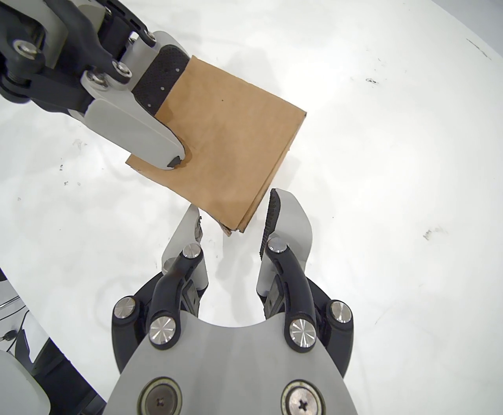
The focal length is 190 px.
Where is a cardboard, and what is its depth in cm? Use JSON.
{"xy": [236, 131], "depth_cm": 10.9}
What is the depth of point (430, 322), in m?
0.154
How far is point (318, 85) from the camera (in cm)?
18.4
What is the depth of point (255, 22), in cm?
19.8
